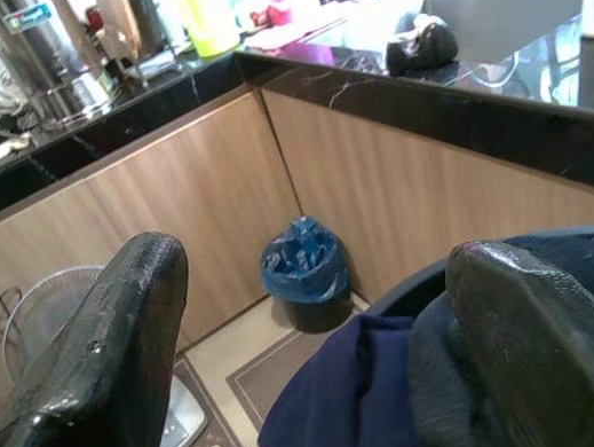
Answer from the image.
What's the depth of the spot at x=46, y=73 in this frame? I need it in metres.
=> 1.006 m
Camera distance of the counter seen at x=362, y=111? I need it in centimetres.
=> 85.6 cm
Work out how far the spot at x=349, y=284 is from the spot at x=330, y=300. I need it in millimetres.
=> 103 mm
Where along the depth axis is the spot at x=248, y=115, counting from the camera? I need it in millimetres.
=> 1259 mm
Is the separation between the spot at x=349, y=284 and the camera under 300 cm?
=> Yes
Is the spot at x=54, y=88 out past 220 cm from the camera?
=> No
